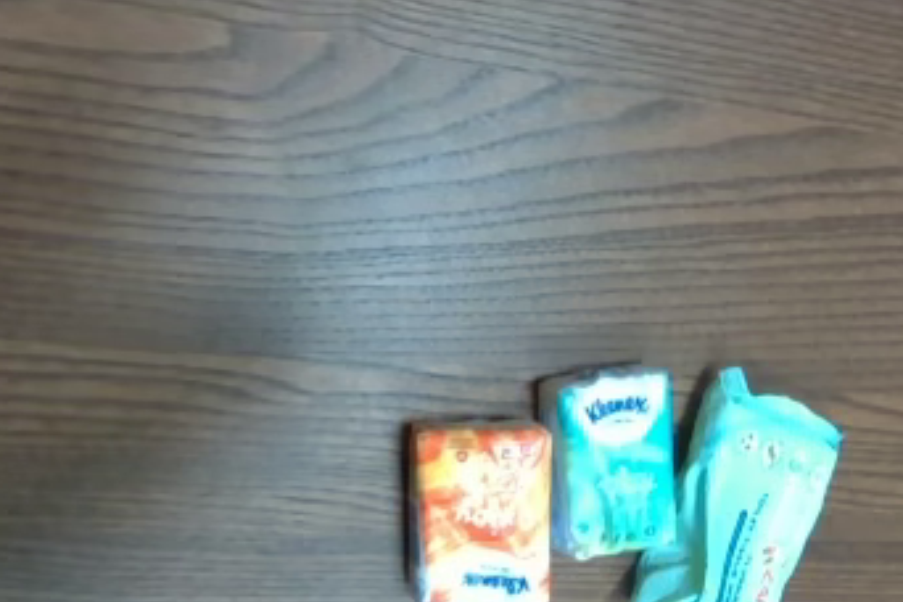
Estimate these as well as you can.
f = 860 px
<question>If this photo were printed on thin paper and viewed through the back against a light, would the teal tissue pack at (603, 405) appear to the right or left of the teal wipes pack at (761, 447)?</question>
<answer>right</answer>
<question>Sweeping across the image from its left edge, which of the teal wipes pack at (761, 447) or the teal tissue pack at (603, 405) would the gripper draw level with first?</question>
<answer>the teal tissue pack</answer>
